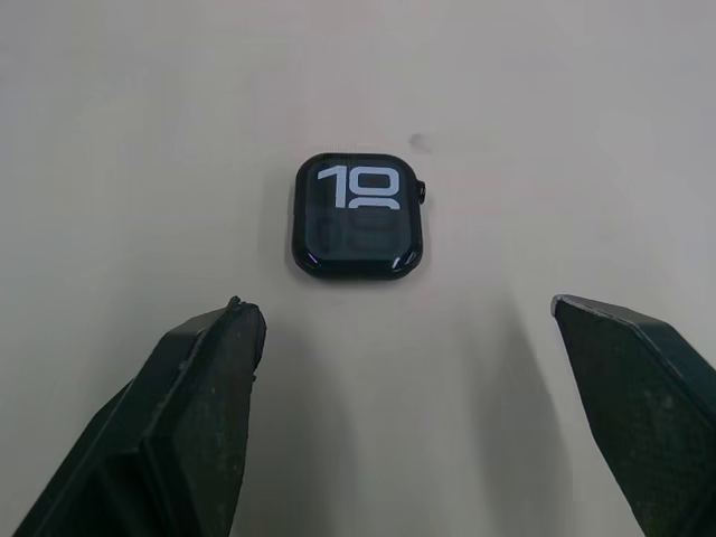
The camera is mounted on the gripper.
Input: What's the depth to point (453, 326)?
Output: Close to 11.0 centimeters.
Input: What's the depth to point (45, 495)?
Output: Close to 5.2 centimeters.
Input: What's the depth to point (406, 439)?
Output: Close to 9.7 centimeters.
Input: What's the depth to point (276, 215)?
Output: Close to 12.3 centimeters.
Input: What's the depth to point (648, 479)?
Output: Close to 6.9 centimeters.
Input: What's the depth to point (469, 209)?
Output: Close to 12.7 centimeters.
